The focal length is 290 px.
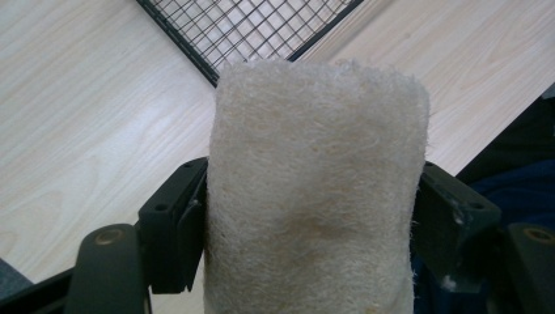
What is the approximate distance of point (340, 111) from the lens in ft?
0.213

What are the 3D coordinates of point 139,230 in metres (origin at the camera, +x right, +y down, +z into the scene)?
(-0.033, 0.017, 0.067)

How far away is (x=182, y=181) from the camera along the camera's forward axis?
80 millimetres

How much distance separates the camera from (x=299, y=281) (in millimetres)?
71

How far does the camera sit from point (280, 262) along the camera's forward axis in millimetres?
71

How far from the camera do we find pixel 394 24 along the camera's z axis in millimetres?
275

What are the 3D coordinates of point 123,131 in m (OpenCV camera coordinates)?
(-0.131, -0.022, 0.241)

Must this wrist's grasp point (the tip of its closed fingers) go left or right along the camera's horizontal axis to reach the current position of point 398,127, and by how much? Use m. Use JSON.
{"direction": "right", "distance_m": 0.020}

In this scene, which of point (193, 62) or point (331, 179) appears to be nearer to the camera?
point (331, 179)

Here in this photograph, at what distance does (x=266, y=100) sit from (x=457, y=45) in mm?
310

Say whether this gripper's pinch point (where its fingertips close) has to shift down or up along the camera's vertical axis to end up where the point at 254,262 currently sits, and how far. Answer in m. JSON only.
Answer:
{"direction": "down", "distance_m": 0.019}

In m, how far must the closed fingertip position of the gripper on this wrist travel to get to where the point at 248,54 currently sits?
0.174

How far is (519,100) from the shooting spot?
313 millimetres

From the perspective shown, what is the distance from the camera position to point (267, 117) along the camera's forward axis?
2.66 inches

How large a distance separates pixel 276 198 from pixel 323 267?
0.070ft

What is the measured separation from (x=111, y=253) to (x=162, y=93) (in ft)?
0.684

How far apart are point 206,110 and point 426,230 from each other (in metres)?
0.210

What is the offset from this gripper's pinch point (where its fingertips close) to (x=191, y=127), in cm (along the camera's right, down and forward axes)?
(-8.6, -3.4, 13.7)

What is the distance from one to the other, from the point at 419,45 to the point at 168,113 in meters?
0.251

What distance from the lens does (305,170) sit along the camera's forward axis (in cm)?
6.7

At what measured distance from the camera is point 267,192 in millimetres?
69

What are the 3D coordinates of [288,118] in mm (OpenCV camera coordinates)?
(3, -9, 67)

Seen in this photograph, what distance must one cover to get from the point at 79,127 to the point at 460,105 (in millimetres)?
365

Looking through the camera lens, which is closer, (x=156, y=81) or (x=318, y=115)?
(x=318, y=115)

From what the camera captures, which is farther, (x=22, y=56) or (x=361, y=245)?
(x=22, y=56)
